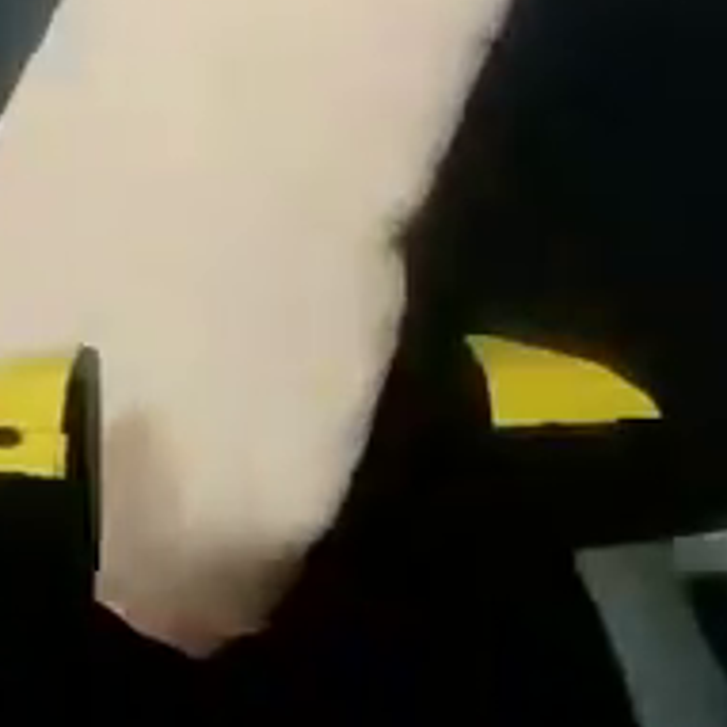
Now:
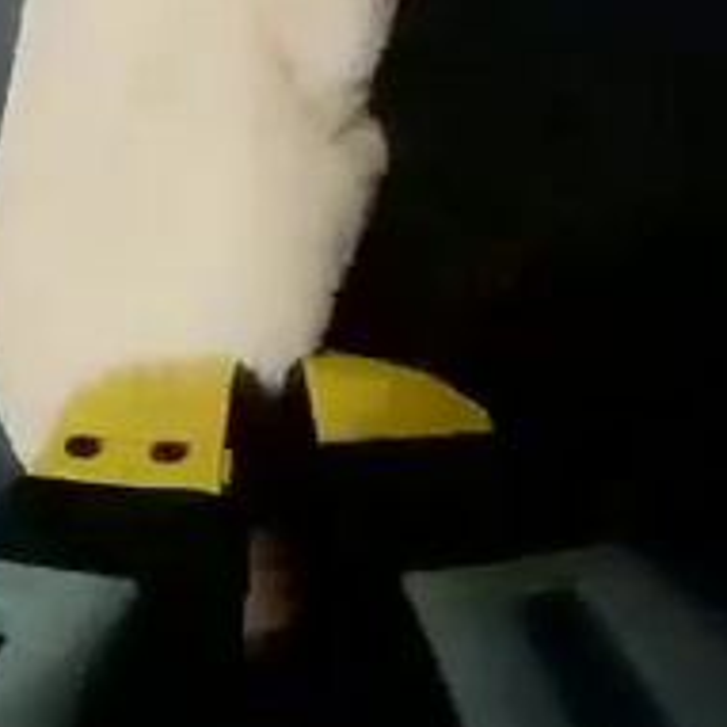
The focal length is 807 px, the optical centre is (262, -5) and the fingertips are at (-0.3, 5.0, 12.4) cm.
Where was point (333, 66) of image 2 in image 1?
[367, 217]
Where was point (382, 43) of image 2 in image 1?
[417, 205]
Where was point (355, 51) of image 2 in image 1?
[399, 201]
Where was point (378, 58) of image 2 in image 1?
[412, 217]
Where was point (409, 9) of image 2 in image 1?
[446, 186]
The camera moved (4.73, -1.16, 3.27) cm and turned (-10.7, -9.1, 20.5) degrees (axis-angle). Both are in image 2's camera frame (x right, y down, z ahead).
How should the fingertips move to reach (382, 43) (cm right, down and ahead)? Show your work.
In image 1: (417, 205)
Lens distortion: small
Without the rotation = (417, 205) rotated by (10.7, 9.1, -20.5) degrees = (587, -33)
Shift in x = 587 - 382 = 205 px
Pixels from centre = 587 - 262 = 325 px
Depth = (focal length * move right - pixels from centre * move ahead) / shift = (807 * 4.73 - 325 * 3.27) / 205 = (3817.11 - 1062.75) / 205 = 2754.36 / 205 = 13.4 cm
Right of the camera = (x - centre x) * depth / focal length = (382 - 262) * 13.4 / 807 = 2.0 cm
Down from the camera = (y - centre y) * depth / focal length = (43 - (-5)) * 13.4 / 807 = 0.8 cm
From the fingertips = (right, down, depth) - fingertips = (2.0, 0.8, 13.4) - (-0.3, 5.0, 12.4) = (2.3, -4.2, 1.0) cm
Between the fingers? no
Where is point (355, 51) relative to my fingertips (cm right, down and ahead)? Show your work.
In image 1: (399, 201)
Lens distortion: small
Without the rotation = (399, 201) rotated by (10.7, 9.1, -20.5) degrees = (568, -30)
Shift in x = 568 - 355 = 213 px
Pixels from centre = 568 - 262 = 306 px
Depth = (focal length * move right - pixels from centre * move ahead) / shift = (807 * 4.73 - 306 * 3.27) / 213 = (3817.11 - 1000.62) / 213 = 2816.49 / 213 = 13.2 cm
Right of the camera = (x - centre x) * depth / focal length = (355 - 262) * 13.2 / 807 = 1.5 cm
Down from the camera = (y - centre y) * depth / focal length = (51 - (-5)) * 13.2 / 807 = 0.9 cm
From the fingertips = (right, down, depth) - fingertips = (1.5, 0.9, 13.2) - (-0.3, 5.0, 12.4) = (1.8, -4.1, 0.8) cm
Between the fingers? no
